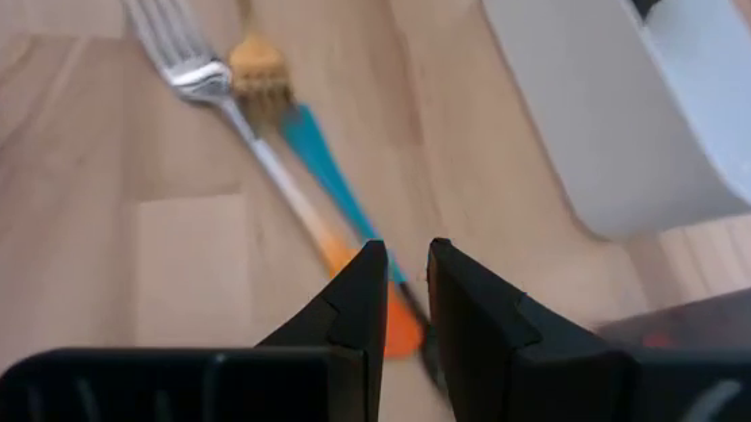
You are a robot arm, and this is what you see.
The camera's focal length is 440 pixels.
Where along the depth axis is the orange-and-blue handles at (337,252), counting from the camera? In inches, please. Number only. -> 7.5
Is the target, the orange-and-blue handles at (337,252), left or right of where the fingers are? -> left
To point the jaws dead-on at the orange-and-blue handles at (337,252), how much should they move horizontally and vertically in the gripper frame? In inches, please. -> left by 1.0, down by 1.6
